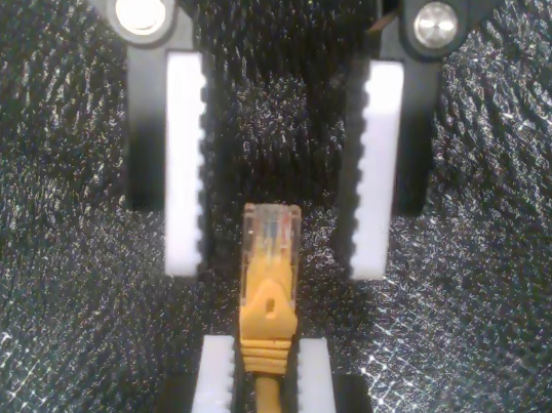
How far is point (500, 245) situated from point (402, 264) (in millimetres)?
59

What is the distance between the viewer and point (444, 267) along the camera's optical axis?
0.379m

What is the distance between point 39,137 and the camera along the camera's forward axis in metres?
0.406

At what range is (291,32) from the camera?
0.401 metres

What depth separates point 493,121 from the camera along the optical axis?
1.270 ft

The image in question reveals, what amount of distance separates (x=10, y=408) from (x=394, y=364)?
237 millimetres

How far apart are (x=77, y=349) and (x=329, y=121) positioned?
0.212 m

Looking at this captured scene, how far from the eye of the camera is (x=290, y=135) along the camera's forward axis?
0.394 metres

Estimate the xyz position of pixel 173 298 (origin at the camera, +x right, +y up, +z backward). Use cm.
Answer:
(-6.3, -5.7, -38.6)

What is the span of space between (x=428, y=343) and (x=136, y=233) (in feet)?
0.626

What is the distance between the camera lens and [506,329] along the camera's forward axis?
372 millimetres

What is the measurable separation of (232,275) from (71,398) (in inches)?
4.91

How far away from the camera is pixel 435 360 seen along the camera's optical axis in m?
0.371

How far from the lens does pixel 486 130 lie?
387 mm

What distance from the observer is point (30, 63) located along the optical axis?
1.352 feet

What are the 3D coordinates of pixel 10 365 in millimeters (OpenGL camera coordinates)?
(-166, -99, -390)

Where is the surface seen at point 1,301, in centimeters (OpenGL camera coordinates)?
(-17.4, -6.0, -39.6)

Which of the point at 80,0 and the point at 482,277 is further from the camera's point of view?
the point at 80,0

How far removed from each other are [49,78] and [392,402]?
296mm
